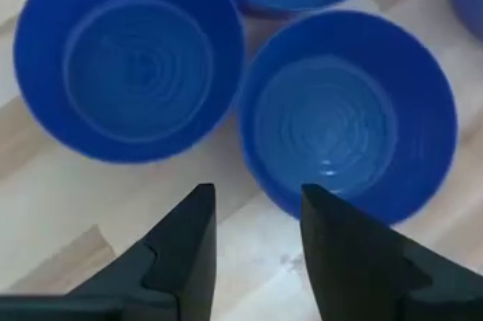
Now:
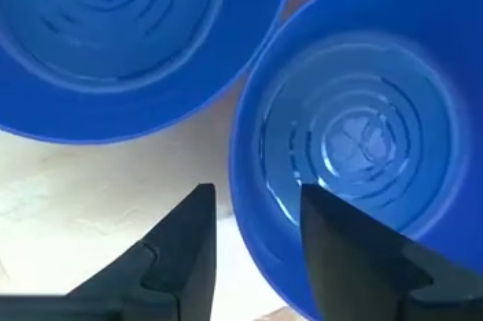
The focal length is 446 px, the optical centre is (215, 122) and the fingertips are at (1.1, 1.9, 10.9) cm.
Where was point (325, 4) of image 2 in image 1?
[268, 50]
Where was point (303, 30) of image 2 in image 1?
[265, 67]
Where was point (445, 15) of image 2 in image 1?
[346, 36]
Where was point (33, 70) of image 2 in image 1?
[111, 136]
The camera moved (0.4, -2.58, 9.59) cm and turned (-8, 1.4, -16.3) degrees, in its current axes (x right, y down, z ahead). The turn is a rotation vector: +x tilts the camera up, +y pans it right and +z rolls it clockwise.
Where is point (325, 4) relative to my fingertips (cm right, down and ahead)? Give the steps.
In image 1: (268, 50)
Lens distortion: small
With the camera's turn undone = (268, 50) rotated by (8, -1.4, 16.3) degrees = (286, 2)
Parallax in x = 286 - 325 = -39 px
Pixels from centre = 286 - 215 = 71 px
Depth = (focal length * move right - pixels from centre * move ahead) / parallax = (446 * 0.4 - 71 * 9.59) / (-39) = (178.4 - 680.89) / (-39) = -502.49 / (-39) = 12.9 cm
Right of the camera = (x - centre x) * depth / focal length = (325 - 215) * 12.9 / 446 = 3.2 cm
Down from the camera = (y - centre y) * depth / focal length = (4 - 122) * 12.9 / 446 = -3.4 cm
From the fingertips = (right, down, depth) - fingertips = (3.2, -3.4, 12.9) - (1.1, 1.9, 10.9) = (2.1, -5.3, 2.0) cm
Is that point where the fingertips would close? no
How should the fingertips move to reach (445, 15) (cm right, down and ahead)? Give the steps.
In image 1: (346, 36)
Lens distortion: small
With the camera's turn undone = (346, 36) rotated by (8, -1.4, 16.3) degrees = (366, 11)
Parallax in x = 366 - 445 = -79 px
Pixels from centre = 366 - 215 = 151 px
Depth = (focal length * move right - pixels from centre * move ahead) / parallax = (446 * 0.4 - 151 * 9.59) / (-79) = (178.4 - 1448.09) / (-79) = -1269.69 / (-79) = 16.1 cm
Right of the camera = (x - centre x) * depth / focal length = (445 - 215) * 16.1 / 446 = 8.3 cm
Down from the camera = (y - centre y) * depth / focal length = (15 - 122) * 16.1 / 446 = -3.9 cm
From the fingertips = (right, down, depth) - fingertips = (8.3, -3.9, 16.1) - (1.1, 1.9, 10.9) = (7.2, -5.8, 5.2) cm
Is that point where the fingertips would close? no
